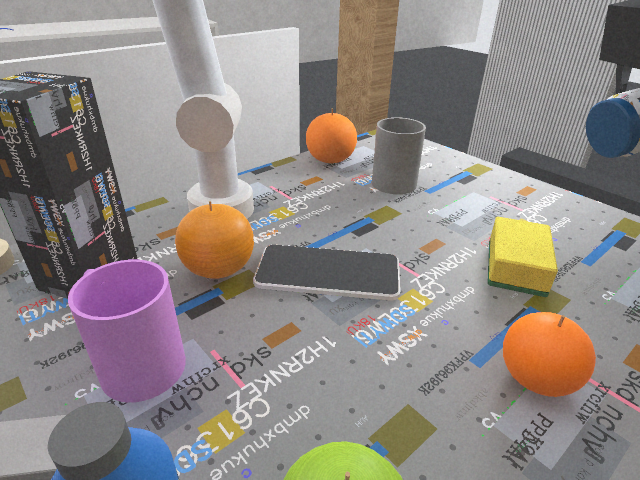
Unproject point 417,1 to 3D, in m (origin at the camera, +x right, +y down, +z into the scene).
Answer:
(1.010, -2.470, 4.623)

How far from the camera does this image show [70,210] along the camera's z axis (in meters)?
0.40

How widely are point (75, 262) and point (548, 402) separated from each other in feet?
1.43

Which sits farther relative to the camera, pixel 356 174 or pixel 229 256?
pixel 356 174

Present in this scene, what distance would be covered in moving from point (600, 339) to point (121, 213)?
1.612 feet

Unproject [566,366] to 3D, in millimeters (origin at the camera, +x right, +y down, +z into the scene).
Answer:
(184, 94, 333)

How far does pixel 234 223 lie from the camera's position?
456mm

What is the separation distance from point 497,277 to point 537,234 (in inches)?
3.11

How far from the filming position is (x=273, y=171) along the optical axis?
2.352 feet

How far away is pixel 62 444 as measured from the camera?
0.18m

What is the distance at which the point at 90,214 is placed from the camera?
425mm

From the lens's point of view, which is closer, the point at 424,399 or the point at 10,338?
the point at 424,399

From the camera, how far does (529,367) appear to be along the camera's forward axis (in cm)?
34.5

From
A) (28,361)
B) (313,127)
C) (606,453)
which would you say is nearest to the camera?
(606,453)

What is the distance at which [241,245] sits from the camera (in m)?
0.46

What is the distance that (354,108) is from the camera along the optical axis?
6.987 feet

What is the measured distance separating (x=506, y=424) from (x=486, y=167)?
49.6 cm
